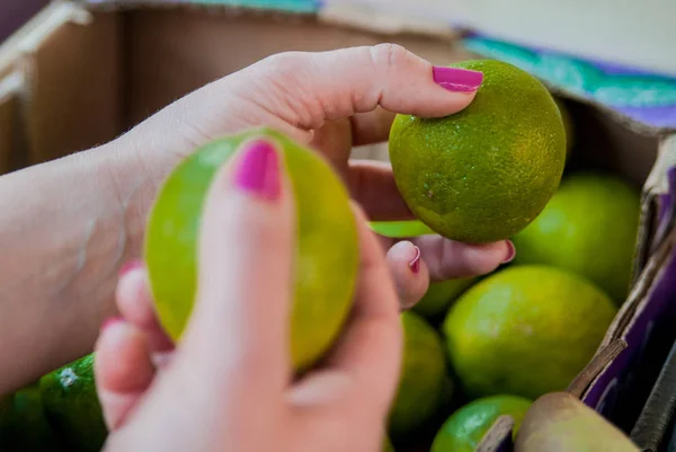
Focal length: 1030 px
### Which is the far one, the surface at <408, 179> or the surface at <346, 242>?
The surface at <408, 179>.

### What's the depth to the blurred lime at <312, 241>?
Approx. 10.4 in.

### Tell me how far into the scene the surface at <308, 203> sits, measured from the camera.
Approx. 10.4 in.

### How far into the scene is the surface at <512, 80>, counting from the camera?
Approx. 14.6 in.

